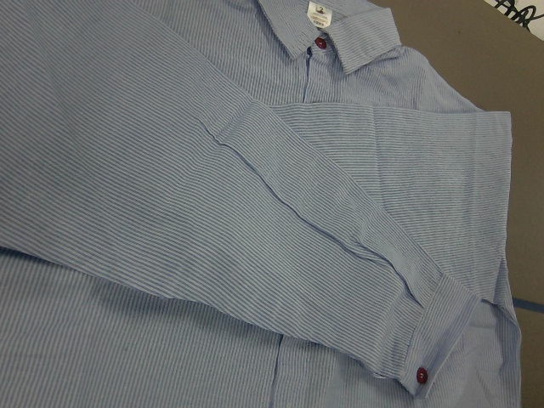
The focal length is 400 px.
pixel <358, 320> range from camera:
323 mm.
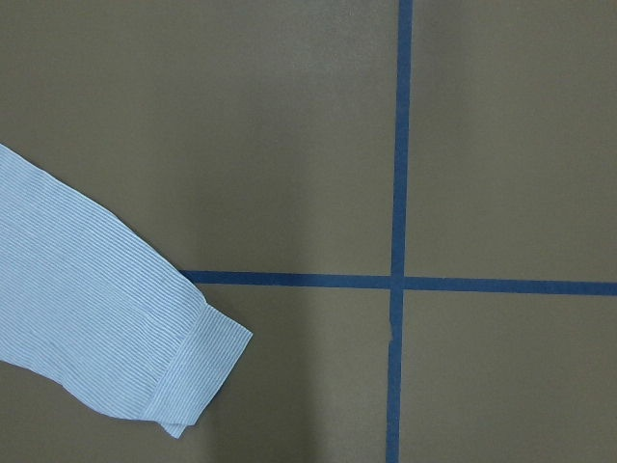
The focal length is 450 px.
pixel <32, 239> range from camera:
361 mm.
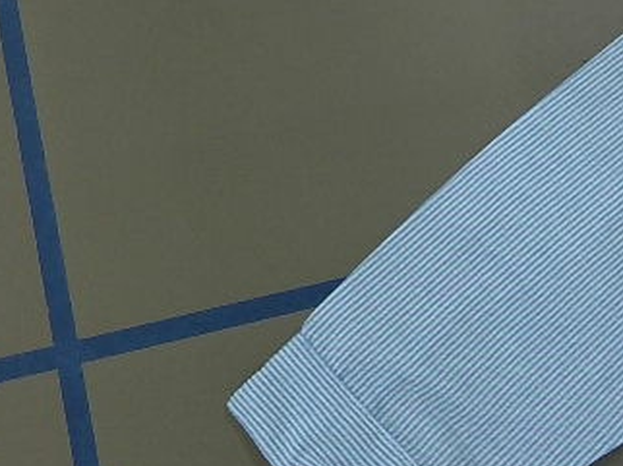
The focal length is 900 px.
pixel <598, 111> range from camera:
411 mm.
